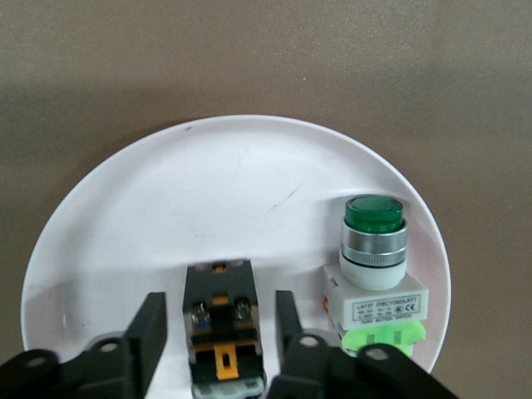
The sideways correction needed to align the end effector with the green-and-white switch at (374, 263) is 6.2 cm right.
From the end effector fingertips to the orange switch at (222, 321) it is 1.7 cm.
From the lens, the green-and-white switch at (374, 263) is about 15.1 cm away.
From the hand camera's perspective, the pale pink plate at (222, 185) is offset from the gripper centerline by 5.6 cm up.
